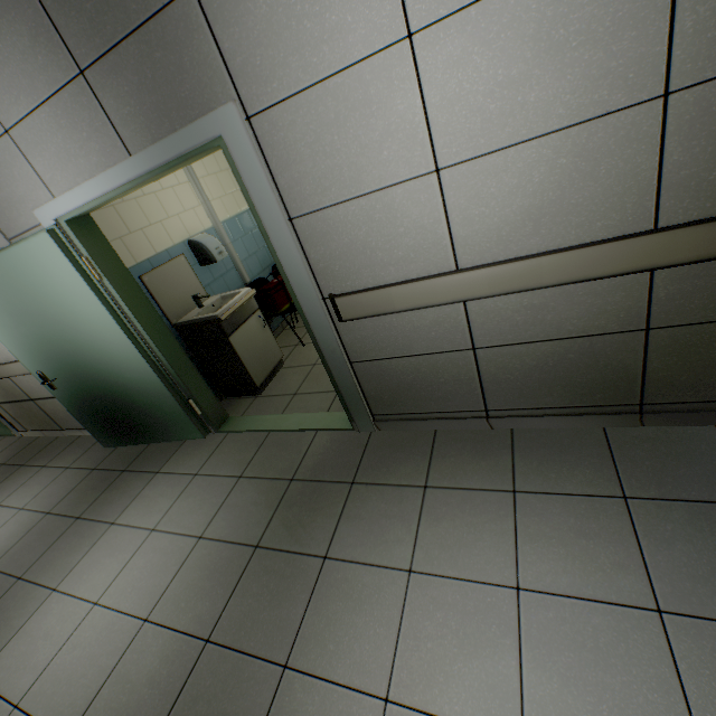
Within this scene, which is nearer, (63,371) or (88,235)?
(88,235)

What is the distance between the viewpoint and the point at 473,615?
5.14 feet

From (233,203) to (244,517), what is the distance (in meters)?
3.76

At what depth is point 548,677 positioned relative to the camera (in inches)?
52.4

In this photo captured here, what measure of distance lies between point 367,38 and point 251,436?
2.87 meters

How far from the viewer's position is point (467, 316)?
78.2 inches

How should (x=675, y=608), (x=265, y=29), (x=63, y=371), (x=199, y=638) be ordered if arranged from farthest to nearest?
1. (x=63, y=371)
2. (x=199, y=638)
3. (x=265, y=29)
4. (x=675, y=608)

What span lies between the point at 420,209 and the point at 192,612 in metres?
2.50

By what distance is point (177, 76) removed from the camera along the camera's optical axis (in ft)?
5.63

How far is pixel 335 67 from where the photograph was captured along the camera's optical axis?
4.95 feet

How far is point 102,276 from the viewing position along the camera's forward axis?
268 centimetres

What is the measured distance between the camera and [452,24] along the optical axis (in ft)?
4.34

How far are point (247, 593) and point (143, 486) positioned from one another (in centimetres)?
174

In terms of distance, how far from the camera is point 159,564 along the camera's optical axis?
94.0 inches

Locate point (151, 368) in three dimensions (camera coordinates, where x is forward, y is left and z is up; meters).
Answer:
(3.01, 1.74, -0.09)

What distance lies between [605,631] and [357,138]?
2.29 m

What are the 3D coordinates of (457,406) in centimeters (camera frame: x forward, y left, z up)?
(239, -66, -32)

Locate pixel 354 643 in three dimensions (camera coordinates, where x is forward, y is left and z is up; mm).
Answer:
(1631, 18, -1302)

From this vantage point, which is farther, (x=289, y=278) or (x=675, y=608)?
(x=289, y=278)

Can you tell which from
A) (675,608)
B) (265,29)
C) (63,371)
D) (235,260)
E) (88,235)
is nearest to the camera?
(675,608)

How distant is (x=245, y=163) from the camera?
1.83 meters

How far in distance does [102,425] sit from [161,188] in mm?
2496

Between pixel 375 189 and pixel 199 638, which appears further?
pixel 199 638
